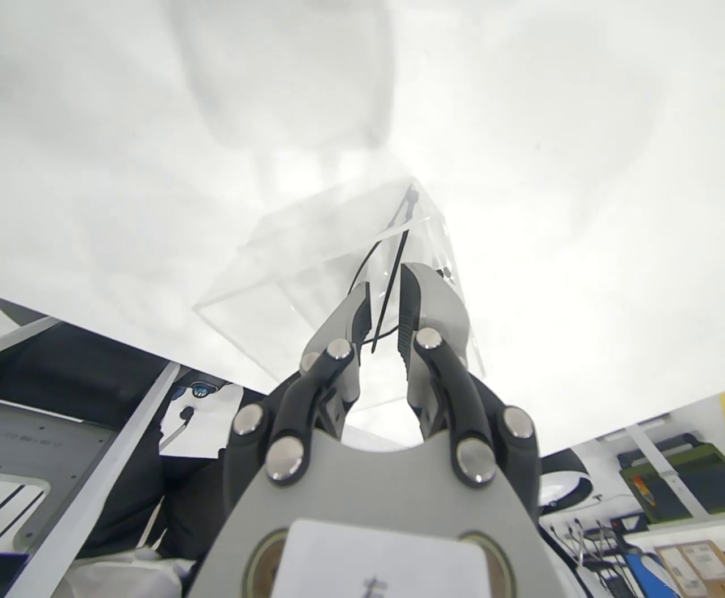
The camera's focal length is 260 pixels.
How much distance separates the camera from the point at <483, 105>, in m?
0.096m

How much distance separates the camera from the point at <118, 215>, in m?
0.115m

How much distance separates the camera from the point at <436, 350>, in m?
0.082m

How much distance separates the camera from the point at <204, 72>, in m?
0.087m

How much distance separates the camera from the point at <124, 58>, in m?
0.084m

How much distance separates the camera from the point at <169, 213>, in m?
0.116m

